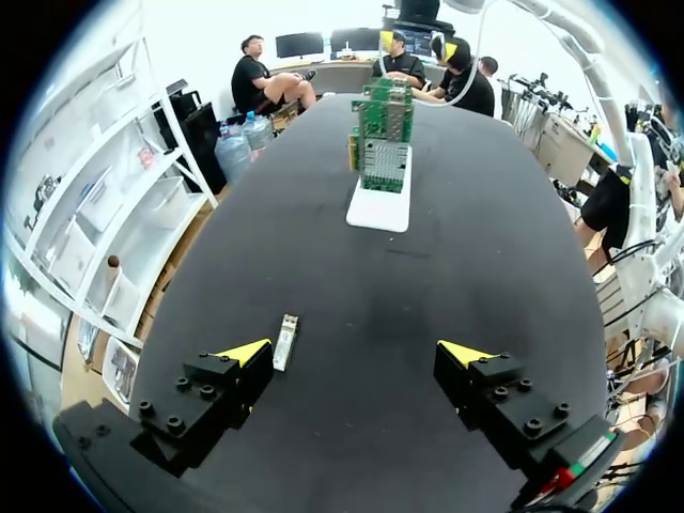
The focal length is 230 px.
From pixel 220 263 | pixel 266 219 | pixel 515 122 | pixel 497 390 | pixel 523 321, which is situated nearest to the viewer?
pixel 497 390

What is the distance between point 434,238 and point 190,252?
34.9 centimetres

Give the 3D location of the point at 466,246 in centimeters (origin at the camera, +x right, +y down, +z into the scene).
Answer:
(14.9, -2.0, 26.8)

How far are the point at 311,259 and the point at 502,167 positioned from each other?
1.464 feet

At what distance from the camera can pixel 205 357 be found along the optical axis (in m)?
0.069

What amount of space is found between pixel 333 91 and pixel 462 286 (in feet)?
9.929

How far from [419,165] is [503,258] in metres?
0.221

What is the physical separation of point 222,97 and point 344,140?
2.254 m

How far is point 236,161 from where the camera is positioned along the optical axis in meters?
1.422

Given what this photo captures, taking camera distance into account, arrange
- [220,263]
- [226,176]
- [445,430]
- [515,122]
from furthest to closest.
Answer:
[515,122] → [226,176] → [220,263] → [445,430]

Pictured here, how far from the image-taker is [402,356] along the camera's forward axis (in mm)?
199

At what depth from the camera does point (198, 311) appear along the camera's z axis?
0.225 m

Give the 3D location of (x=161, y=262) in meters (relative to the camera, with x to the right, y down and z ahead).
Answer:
(-1.144, 0.006, 0.988)

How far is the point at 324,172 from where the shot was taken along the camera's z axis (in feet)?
1.175

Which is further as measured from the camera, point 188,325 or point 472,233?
point 472,233

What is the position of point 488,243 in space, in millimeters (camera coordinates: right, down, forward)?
(188, -25, 270)

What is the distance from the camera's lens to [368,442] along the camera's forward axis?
0.153m

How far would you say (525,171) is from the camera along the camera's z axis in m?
0.381

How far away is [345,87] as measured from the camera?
2.205 metres

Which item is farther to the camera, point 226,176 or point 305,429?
point 226,176

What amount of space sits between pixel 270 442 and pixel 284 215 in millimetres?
283

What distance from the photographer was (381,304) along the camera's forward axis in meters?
0.230

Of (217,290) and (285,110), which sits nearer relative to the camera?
(217,290)
